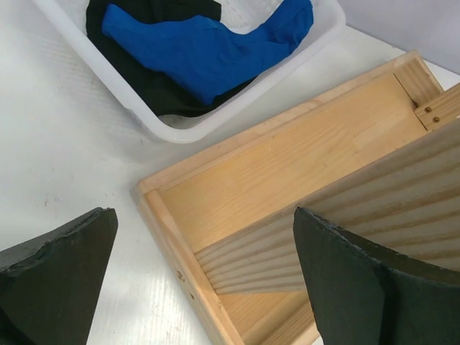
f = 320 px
### my fingertips and the black garment at pixel <169, 100>: how far apart?
Options: 26.1 centimeters | 42.0 centimeters
26.1 centimeters

### what's the side-to-side gap from the fingers to the blue cloth at pixel <211, 57>
0.8 centimeters to the right.

### Robot, how far forward along the tool axis is the blue cloth at pixel <211, 57> from your fingertips?
Options: 100.3 centimeters | 17.3 centimeters | 55.8 centimeters | 31.1 centimeters
31.1 centimeters

